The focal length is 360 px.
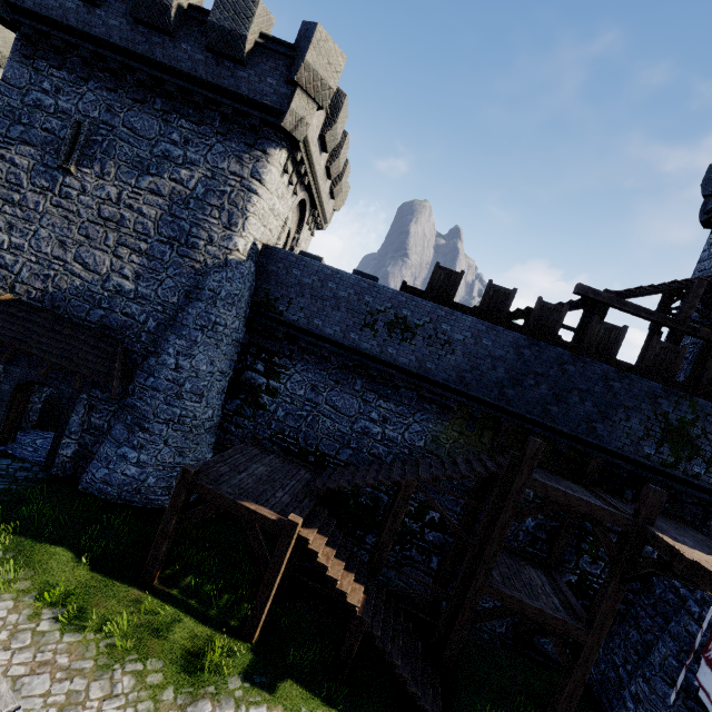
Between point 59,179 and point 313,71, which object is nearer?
point 313,71

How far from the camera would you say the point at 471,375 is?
12.6m

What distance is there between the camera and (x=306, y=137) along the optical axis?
12.7 meters

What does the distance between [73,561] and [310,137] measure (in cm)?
1500

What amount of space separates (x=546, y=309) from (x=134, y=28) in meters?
16.9

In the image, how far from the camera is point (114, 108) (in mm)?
12203

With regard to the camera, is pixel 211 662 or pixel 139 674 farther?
pixel 211 662

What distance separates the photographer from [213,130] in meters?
12.2

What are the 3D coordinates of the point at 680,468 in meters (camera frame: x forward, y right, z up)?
(11.48, 10.45, -3.64)

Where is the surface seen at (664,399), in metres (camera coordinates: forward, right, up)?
(11.59, 10.05, -1.43)

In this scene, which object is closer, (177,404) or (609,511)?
(609,511)

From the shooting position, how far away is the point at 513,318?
1546 centimetres

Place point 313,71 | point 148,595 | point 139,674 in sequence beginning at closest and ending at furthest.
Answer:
point 139,674 < point 148,595 < point 313,71

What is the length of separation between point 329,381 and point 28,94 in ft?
47.0

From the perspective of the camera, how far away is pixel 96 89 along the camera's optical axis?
12172 mm

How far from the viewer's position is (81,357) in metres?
11.8

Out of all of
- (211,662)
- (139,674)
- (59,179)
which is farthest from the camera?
(59,179)

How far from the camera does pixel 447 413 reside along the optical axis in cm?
1305

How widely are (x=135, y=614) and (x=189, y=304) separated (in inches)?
349

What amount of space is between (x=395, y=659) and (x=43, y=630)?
7.63 metres

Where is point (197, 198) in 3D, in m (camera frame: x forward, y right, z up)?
(12.34, -5.49, 5.45)

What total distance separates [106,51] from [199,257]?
7.18m

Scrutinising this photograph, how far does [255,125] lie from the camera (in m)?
11.9
